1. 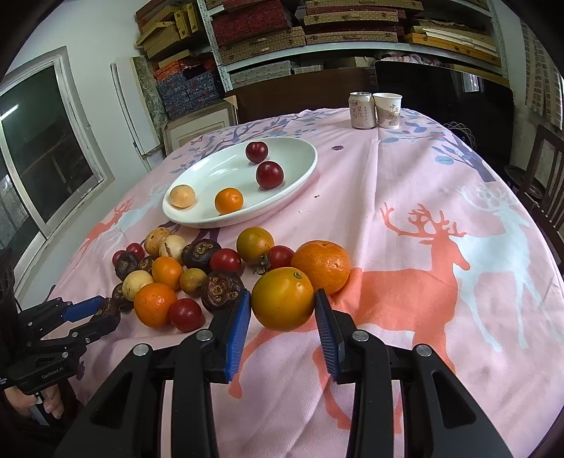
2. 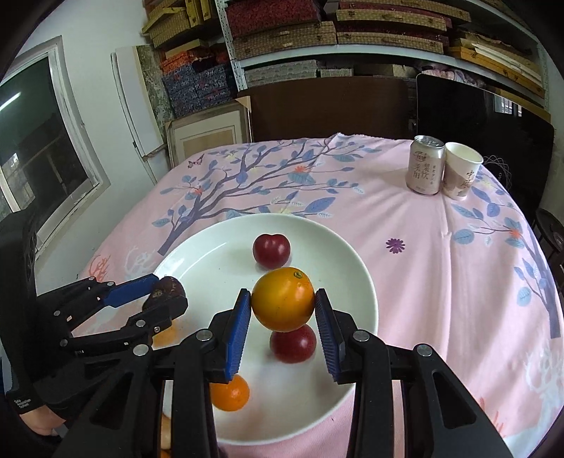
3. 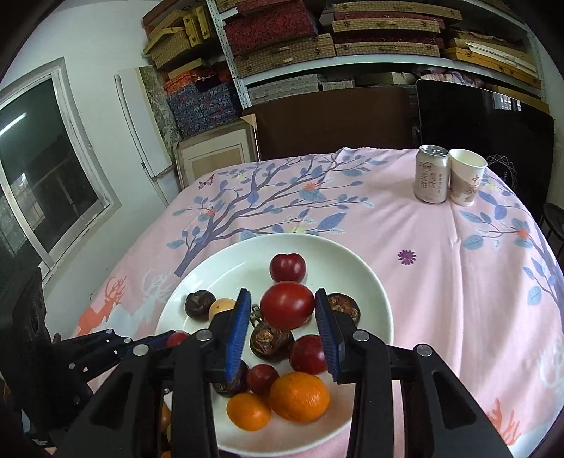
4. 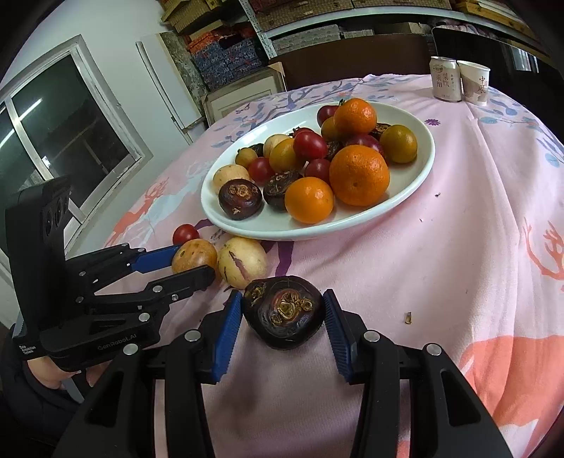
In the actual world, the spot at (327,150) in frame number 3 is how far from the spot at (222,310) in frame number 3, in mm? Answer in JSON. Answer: {"answer_mm": 1051}
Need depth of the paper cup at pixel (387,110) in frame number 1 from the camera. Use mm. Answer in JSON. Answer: {"answer_mm": 391}
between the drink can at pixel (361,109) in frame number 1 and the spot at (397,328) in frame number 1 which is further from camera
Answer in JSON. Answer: {"answer": "drink can at pixel (361,109) in frame number 1"}
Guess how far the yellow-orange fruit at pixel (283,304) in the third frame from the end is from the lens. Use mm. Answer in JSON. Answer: {"answer_mm": 110}
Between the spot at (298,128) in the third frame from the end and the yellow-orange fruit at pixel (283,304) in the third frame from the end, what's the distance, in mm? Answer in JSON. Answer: {"answer_mm": 1111}
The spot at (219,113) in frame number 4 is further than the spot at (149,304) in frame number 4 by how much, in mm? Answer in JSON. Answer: {"answer_mm": 1161}
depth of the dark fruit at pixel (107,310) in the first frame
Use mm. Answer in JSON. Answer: {"answer_mm": 157}
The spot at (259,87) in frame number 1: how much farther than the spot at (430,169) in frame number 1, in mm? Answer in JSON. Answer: {"answer_mm": 824}
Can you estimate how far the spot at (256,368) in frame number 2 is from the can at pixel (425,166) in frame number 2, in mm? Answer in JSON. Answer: {"answer_mm": 356}
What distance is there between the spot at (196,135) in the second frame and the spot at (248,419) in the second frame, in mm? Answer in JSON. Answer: {"answer_mm": 1395}
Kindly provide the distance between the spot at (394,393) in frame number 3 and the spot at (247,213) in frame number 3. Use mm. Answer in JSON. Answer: {"answer_mm": 376}
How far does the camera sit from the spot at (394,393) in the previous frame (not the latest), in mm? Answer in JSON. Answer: {"answer_mm": 136}
